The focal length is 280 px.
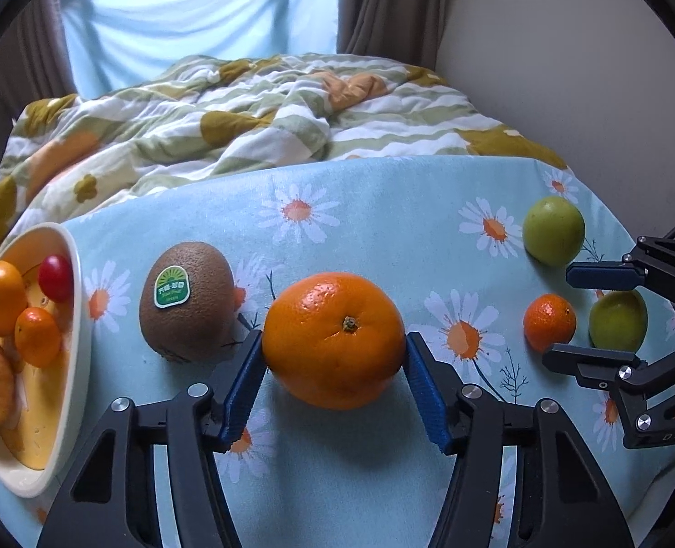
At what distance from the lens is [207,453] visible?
0.06 meters

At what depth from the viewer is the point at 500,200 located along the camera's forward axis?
0.21m

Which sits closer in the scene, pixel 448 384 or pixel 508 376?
pixel 448 384

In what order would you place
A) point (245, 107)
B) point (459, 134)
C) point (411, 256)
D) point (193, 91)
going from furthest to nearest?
1. point (193, 91)
2. point (245, 107)
3. point (459, 134)
4. point (411, 256)

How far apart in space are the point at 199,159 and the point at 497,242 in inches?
21.57

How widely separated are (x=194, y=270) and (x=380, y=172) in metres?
0.16

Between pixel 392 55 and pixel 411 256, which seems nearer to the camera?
pixel 411 256

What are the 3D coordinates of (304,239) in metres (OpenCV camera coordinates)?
(-0.020, -0.021, 0.170)

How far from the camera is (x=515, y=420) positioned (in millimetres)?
64

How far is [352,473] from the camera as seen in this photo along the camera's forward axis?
0.10m

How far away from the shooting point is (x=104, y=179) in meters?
0.41

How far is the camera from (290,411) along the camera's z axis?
0.12m

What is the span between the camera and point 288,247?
0.546 feet

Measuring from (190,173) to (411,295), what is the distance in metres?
0.49

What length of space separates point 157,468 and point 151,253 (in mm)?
133

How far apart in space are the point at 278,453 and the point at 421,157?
0.800 ft

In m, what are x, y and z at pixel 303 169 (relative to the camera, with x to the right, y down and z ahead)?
(-0.026, -0.080, 0.205)

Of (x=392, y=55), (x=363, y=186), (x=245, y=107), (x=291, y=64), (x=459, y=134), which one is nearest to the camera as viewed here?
(x=363, y=186)

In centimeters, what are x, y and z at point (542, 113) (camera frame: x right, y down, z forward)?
(62.1, -47.7, 56.9)

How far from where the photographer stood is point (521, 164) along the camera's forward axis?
0.24 meters

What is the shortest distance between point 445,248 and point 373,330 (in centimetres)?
10.3

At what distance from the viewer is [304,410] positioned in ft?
0.39
